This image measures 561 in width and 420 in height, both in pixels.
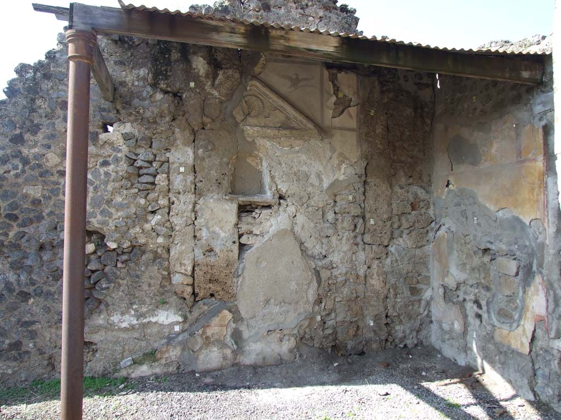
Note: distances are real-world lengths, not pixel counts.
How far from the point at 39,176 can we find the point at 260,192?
7.92ft

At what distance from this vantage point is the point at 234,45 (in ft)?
11.0

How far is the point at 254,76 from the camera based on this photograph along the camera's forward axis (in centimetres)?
470

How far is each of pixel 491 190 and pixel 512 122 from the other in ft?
2.38

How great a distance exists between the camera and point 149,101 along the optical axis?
442cm

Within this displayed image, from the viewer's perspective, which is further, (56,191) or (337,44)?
(56,191)

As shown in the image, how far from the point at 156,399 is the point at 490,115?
4.56m

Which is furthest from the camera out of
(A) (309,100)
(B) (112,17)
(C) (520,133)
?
(A) (309,100)

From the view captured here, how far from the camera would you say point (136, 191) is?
14.3ft

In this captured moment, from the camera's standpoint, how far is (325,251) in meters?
4.89

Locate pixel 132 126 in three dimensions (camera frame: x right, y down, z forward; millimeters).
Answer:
(-1646, -928, 4371)

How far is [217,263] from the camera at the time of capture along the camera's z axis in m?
4.54

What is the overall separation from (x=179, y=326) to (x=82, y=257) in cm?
173

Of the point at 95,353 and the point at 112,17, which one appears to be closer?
the point at 112,17

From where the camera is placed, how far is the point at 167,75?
14.6 feet

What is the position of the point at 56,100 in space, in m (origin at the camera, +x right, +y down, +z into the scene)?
(-2.38, -1.17, 4.19)

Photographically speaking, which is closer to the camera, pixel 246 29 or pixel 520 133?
pixel 246 29

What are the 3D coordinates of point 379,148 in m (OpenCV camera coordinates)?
(1.28, -0.80, 5.09)

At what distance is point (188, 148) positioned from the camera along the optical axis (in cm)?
449

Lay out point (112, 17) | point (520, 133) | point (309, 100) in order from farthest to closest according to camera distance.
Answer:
point (309, 100) → point (520, 133) → point (112, 17)

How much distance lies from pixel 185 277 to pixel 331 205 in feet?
6.43

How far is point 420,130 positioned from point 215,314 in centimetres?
352

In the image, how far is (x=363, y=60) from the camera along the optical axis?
11.6 feet
